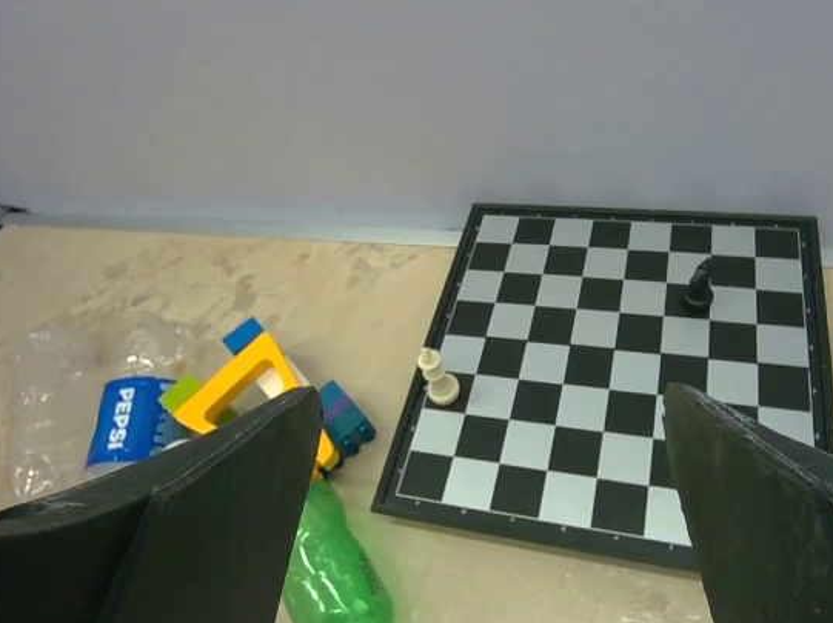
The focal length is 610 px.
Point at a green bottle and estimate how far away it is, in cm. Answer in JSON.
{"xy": [336, 599], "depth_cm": 37.5}
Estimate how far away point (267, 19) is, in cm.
47.8
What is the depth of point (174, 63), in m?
0.533
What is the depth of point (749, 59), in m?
0.425
